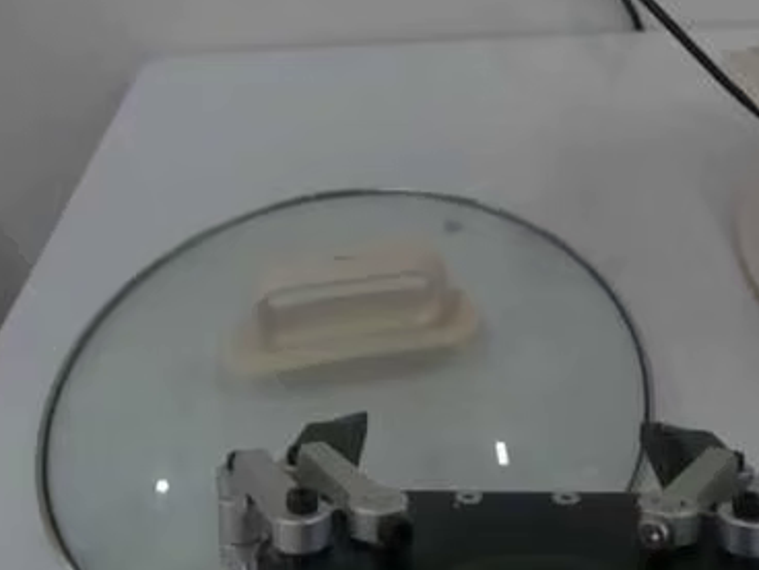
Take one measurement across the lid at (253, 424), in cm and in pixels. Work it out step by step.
Real size ≈ 28.0 cm
Endpoints: (44, 509), (604, 283)
Apparent size = √((604 - 44)² + (509 - 283)²) = 604 px
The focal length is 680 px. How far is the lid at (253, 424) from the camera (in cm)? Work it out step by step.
Distance from the camera = focal length × real size / apparent size = 680 × 28.0 / 604 = 31.5 cm
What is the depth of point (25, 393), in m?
0.32
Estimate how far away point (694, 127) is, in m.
0.50
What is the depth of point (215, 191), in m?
0.44
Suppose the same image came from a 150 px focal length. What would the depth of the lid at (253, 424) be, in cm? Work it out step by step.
Distance from the camera = focal length × real size / apparent size = 150 × 28.0 / 604 = 7.0 cm
